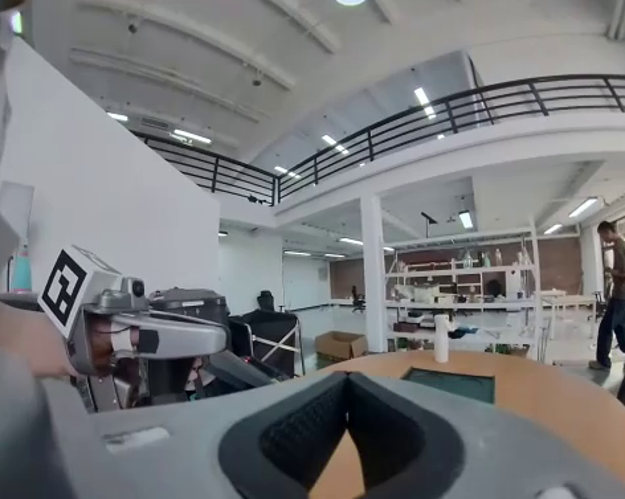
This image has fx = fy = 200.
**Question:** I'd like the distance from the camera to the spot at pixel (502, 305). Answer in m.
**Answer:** ~1.51 m

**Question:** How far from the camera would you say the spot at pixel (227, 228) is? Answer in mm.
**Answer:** ~4701 mm

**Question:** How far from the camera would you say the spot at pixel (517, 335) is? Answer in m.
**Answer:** ~1.43 m

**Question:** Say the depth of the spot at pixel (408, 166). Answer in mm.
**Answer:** ~2371 mm

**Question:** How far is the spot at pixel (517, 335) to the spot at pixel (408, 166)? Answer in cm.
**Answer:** ~253 cm

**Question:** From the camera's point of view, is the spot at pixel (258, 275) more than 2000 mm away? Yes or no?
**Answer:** yes

